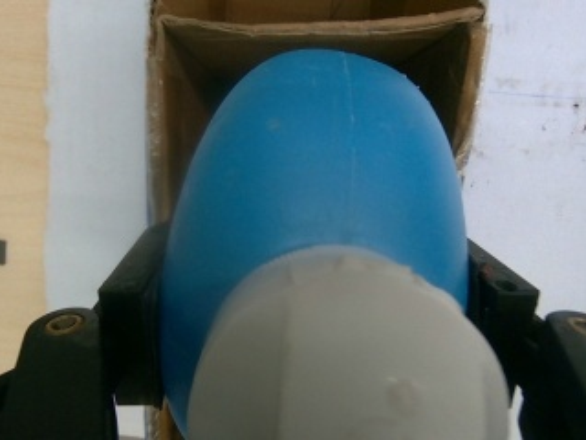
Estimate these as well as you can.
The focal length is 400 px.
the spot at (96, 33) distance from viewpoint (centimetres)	27.7
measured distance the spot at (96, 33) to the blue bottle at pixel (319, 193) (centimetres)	28.8
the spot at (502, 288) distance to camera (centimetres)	7.9
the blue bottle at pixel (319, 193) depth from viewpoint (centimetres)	6.8
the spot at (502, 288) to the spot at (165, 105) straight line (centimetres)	10.5
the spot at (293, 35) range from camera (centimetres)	12.1
